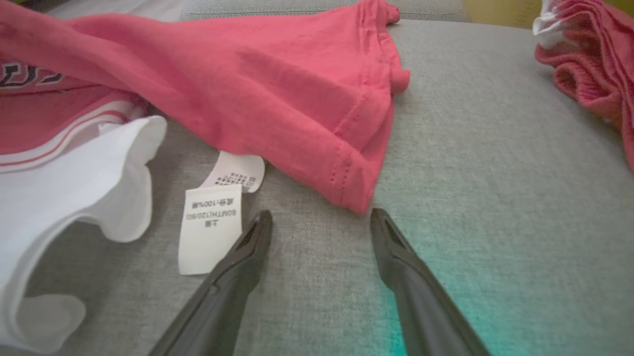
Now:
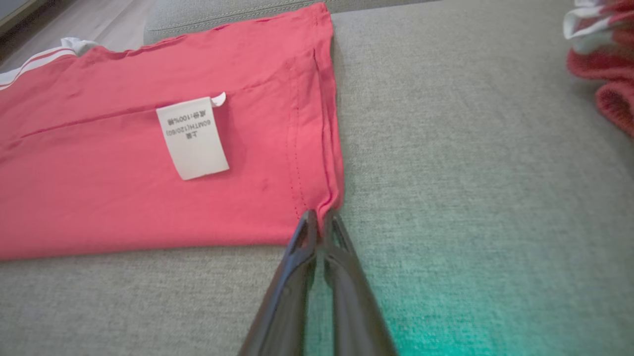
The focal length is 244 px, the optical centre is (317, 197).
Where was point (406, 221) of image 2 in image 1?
[428, 123]
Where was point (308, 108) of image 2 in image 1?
[356, 55]
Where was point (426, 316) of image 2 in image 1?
[443, 169]
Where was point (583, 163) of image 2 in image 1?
[544, 109]
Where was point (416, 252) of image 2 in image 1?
[436, 138]
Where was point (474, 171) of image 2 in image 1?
[472, 104]
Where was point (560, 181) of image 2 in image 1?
[529, 115]
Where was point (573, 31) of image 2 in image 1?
[539, 30]
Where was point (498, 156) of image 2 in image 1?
[488, 99]
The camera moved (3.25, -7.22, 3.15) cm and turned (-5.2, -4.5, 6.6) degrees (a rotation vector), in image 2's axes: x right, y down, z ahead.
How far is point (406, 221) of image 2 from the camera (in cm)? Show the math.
Match in image 1: (428, 123)
Lens distortion: small
With the camera's turn undone = (428, 123) rotated by (5.2, 4.5, -6.6) degrees = (445, 80)
Disparity in y = 80 - 221 = -141 px
Pixels from centre = 80 - 197 = -117 px
Depth = (focal length * move down - pixels from centre * move ahead) / disparity = (244 * (-7.22) - (-117) * 3.15) / (-141) = (-1761.68 - (-368.55)) / (-141) = -1393.13 / (-141) = 9.9 cm
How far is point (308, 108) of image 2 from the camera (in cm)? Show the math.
Match in image 1: (356, 55)
Lens distortion: small
With the camera's turn undone = (356, 55) rotated by (5.2, 4.5, -6.6) degrees = (360, 16)
Disparity in y = 16 - 108 = -92 px
Pixels from centre = 16 - 197 = -181 px
Depth = (focal length * move down - pixels from centre * move ahead) / disparity = (244 * (-7.22) - (-181) * 3.15) / (-92) = (-1761.68 - (-570.15)) / (-92) = -1191.53 / (-92) = 13.0 cm
